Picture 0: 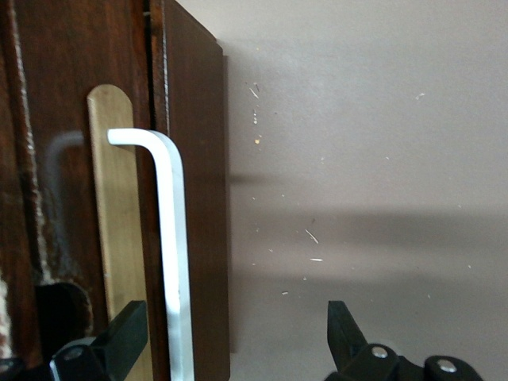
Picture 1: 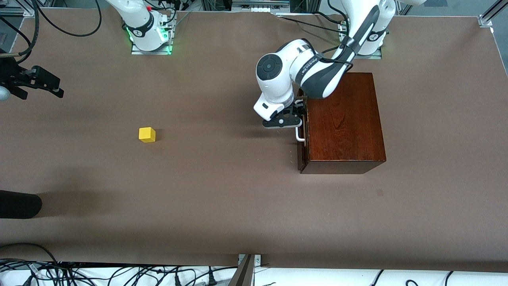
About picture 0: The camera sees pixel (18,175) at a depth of 0.11 m.
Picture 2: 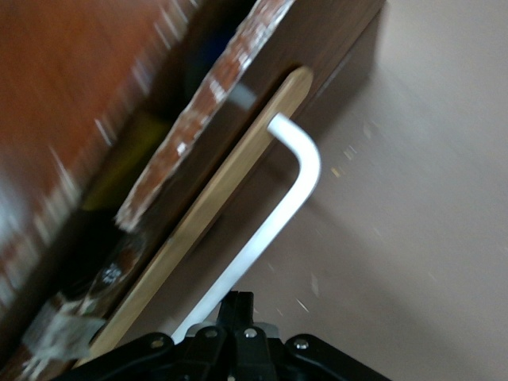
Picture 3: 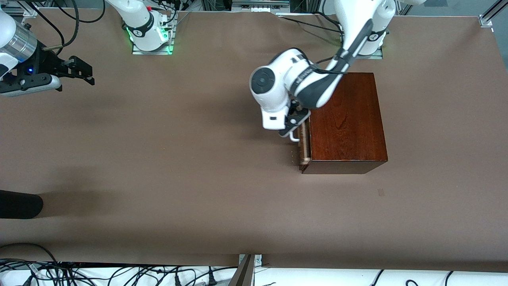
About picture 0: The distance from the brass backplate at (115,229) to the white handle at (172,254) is 0.03 m.
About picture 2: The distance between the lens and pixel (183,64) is 0.08 m.
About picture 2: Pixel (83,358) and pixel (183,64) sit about 0.14 m from each other.
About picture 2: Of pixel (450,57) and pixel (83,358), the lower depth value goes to pixel (83,358).
